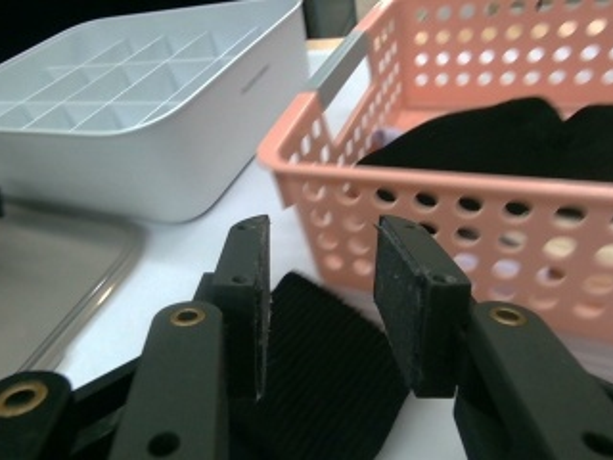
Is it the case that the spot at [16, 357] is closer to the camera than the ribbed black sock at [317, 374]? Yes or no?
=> No.
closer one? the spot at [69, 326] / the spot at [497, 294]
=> spot at [497, 294]
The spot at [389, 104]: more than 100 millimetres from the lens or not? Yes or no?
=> Yes.
